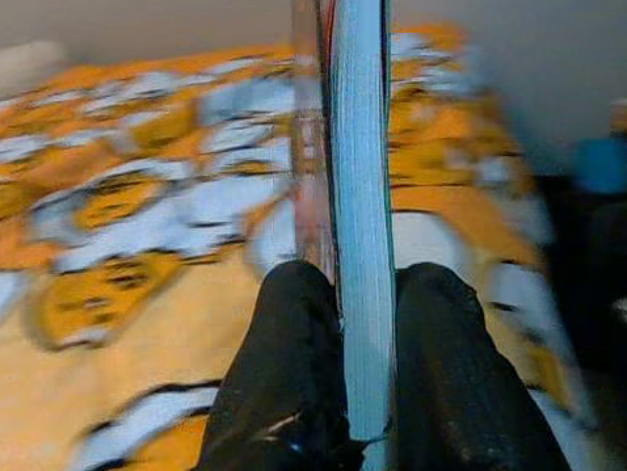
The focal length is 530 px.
Figure out whether pixel x=432, y=183 or pixel x=370, y=210 is nearer the camera.
Pixel x=370, y=210
Is the camera more than 1 inch away from pixel x=366, y=171?
Yes
How do pixel x=17, y=385 and pixel x=75, y=277 compare, which is closer to the camera?
Pixel x=17, y=385
closer to camera: pixel x=482, y=389 or pixel x=83, y=454?
Pixel x=482, y=389
what is distance between pixel x=75, y=277 and pixel x=83, y=454
8.0 inches
distance from pixel x=366, y=171 to pixel x=432, y=183?
17.3 inches
Find the distance between pixel x=370, y=210 and pixel x=17, y=385.
14.3 inches
